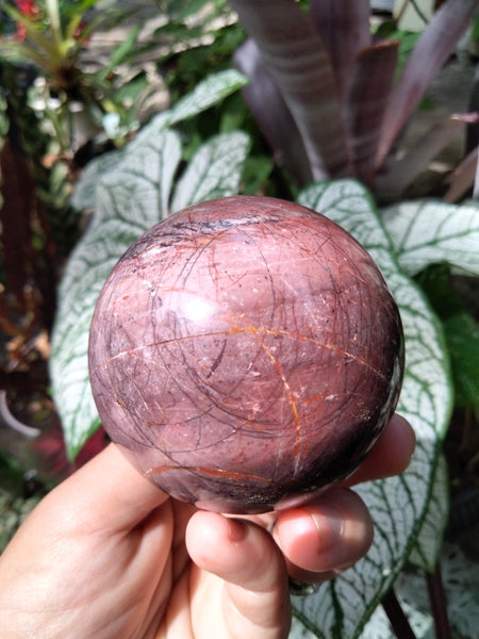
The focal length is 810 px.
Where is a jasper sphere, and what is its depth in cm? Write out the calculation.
Position in the image: (245, 354)
Endpoints: (179, 498), (313, 211)
Size in pixels = √((313 - 179)² + (498 - 211)²) = 317 px
Physical size ≈ 7.8 cm
Depth = focal length × physical size / size in pixels = 810 × 7.8 / 317 = 19.9 cm
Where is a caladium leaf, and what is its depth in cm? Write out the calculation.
Position in the image: (114, 235)
Endpoints: (69, 456), (178, 136)
Size in pixels = √((178 - 69)² + (456 - 136)²) = 338 px
Physical size ≈ 13.7 cm
Depth = focal length × physical size / size in pixels = 810 × 13.7 / 338 = 32.8 cm
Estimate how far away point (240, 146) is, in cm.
32.8
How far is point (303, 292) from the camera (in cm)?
19.7
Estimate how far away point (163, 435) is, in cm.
20.0
